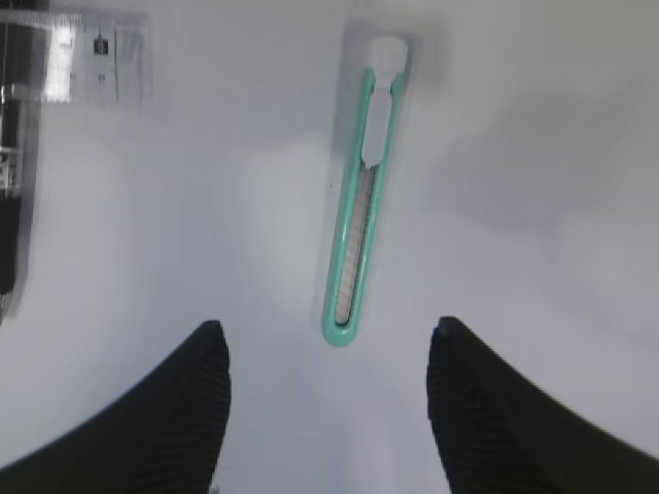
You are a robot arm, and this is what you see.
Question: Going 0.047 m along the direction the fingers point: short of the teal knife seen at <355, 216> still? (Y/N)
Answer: Y

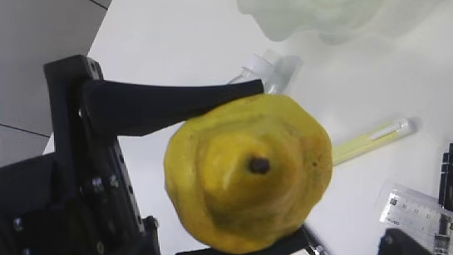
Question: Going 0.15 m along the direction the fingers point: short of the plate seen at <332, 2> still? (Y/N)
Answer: Y

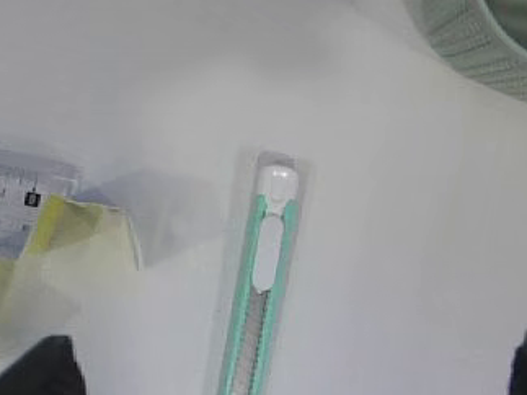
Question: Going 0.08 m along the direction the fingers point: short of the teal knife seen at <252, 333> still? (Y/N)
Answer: Y

